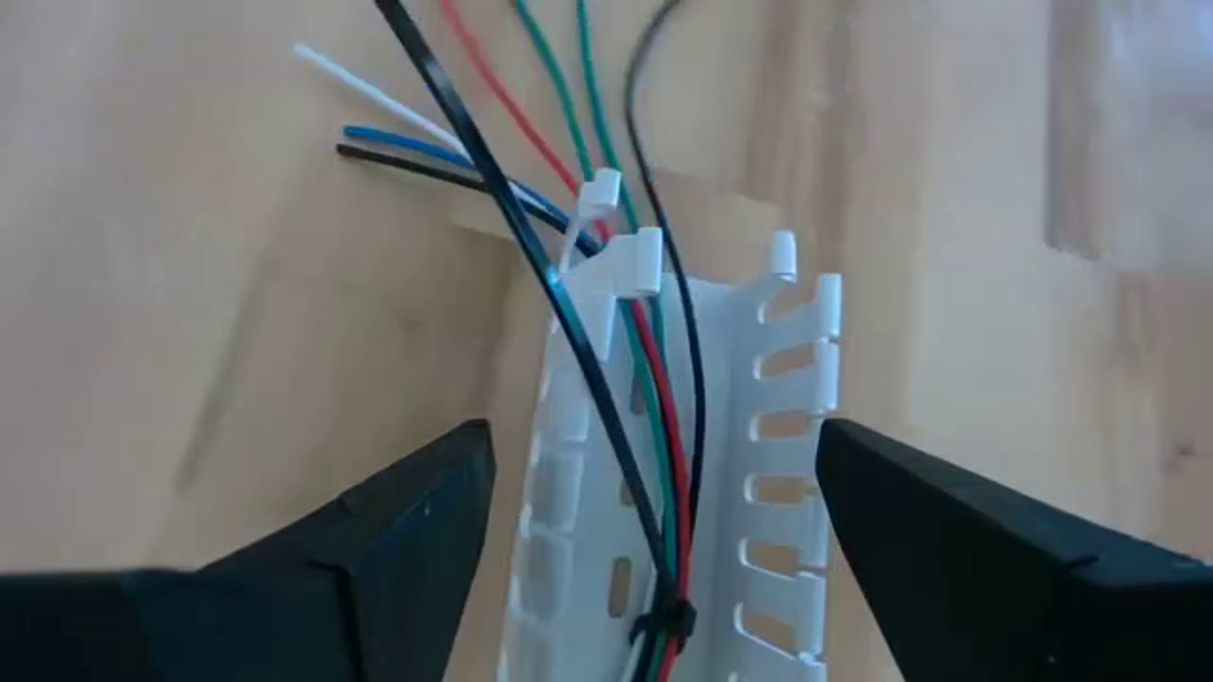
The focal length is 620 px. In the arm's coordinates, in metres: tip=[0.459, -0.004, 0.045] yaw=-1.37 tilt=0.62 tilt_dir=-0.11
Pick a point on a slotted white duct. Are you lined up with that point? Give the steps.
Slotted white duct: at (652, 472)
Where the gripper would land, going straight down: (637, 460)
Offset right in the image: about 0.005 m
Offset up in the image: about -0.003 m
Image right, in the arm's axes = (cos(yaw), sin(yaw)) = (cos(-1.37), sin(-1.37)) = (0.199, -0.980)
Image up, in the arm's axes = (-sin(yaw), cos(yaw)) = (0.980, 0.199)
Move = offset right * image right + offset up * image up = 0.005 * (0.199, -0.980) + (-0.003) * (0.980, 0.199) = (-0.002, -0.005) m
Target = tip + move = (0.459, -0.004) + (-0.002, -0.005) = (0.457, -0.009) m
Distance to move = sqrt((-0.002)^2 + (-0.005)^2) = 0.005 m
Lined up (within 0.02 m)? 0.005 < 0.02, so yes
